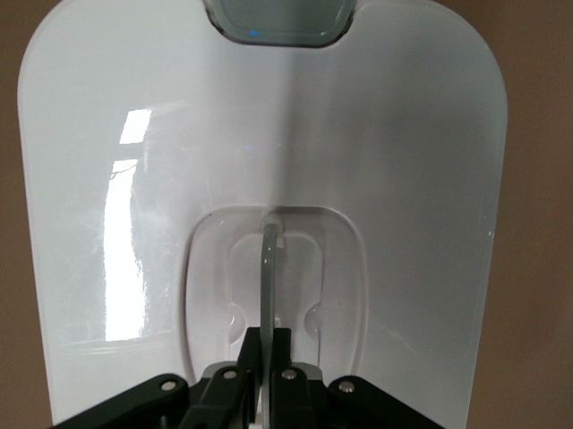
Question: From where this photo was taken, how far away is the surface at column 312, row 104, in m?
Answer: 0.190 m

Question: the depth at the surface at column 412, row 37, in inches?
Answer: 7.3 in

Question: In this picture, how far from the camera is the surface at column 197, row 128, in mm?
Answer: 189 mm

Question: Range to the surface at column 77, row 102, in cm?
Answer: 17.5 cm

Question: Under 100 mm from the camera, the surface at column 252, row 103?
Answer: no

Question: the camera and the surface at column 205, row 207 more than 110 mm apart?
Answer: yes

